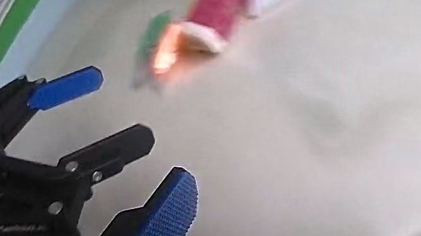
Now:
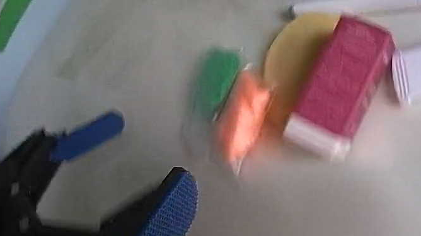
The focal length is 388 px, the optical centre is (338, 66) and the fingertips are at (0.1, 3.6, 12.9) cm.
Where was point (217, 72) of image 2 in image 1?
[155, 29]
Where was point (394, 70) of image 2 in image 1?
out of view
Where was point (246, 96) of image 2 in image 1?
[169, 33]
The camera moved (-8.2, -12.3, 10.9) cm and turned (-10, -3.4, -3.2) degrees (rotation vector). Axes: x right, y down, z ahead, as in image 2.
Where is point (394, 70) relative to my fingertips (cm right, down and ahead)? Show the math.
Same point in image 1: out of view, so can't triangulate
Depth by eye ≈ 21.6 cm
Right of the camera = (x - centre x) * depth / focal length = (394 - 338) * 21.6 / 388 = 3.1 cm
Down from the camera = (y - centre y) * depth / focal length = (70 - 66) * 21.6 / 388 = 0.2 cm
Offset = (right, down, depth) - fingertips = (3.1, 0.2, 21.6) - (0.1, 3.6, 12.9) = (3.0, -3.4, 8.7) cm
Would the fingertips close on that exact spot? no
